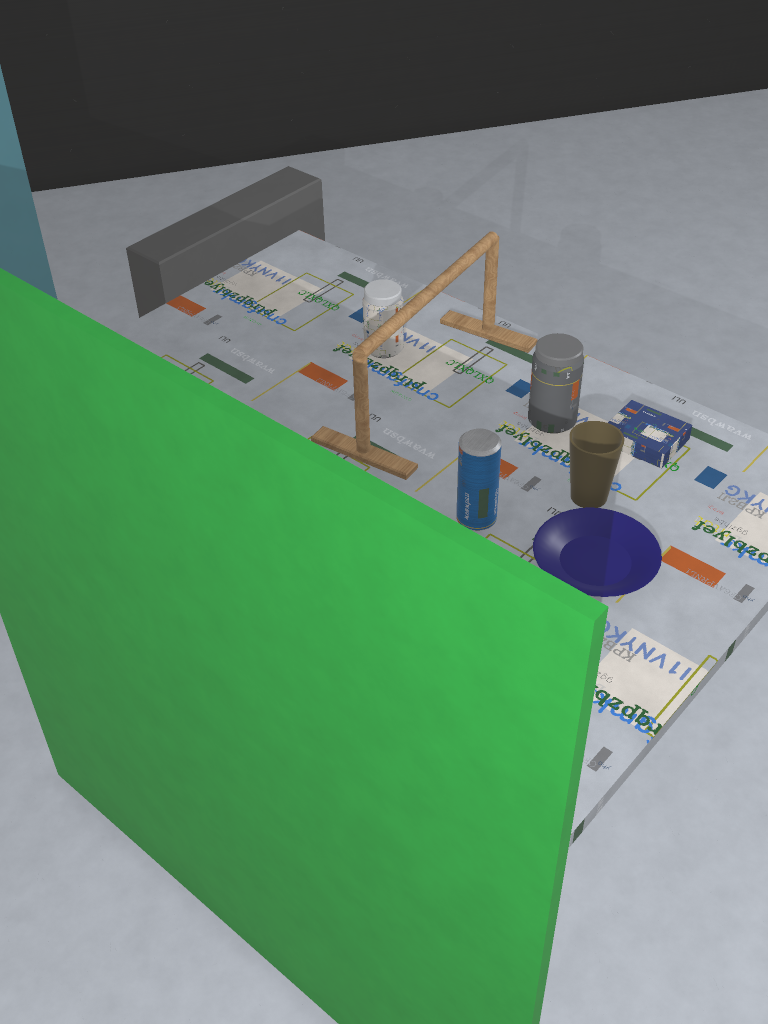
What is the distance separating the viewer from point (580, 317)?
3446mm

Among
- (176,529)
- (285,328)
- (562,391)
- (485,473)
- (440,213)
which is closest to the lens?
(176,529)

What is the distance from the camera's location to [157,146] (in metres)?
4.125

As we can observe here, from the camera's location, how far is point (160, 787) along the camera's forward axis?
1871 mm

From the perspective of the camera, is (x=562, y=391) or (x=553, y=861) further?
(x=562, y=391)

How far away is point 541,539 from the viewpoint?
57.37 inches

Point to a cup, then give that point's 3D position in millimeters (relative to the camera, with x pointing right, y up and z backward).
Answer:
[593, 467], at (267, 57, -1466)

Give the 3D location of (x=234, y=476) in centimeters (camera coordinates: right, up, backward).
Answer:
(-15.1, 3.6, -115.7)

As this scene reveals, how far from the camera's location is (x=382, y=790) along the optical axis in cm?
131.4

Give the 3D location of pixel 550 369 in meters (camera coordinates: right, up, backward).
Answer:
(0.227, 0.194, -1.567)

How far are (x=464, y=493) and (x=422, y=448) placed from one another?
18.5cm

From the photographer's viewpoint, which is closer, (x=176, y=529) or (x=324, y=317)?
(x=176, y=529)

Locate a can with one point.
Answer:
[478, 479]

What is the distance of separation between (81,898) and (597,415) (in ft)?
4.154

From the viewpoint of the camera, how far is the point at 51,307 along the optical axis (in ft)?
4.081

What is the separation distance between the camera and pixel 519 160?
4222 mm

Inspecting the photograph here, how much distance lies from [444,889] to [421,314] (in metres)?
0.933

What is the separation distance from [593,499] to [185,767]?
736 mm

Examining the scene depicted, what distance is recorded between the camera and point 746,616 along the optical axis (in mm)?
1379
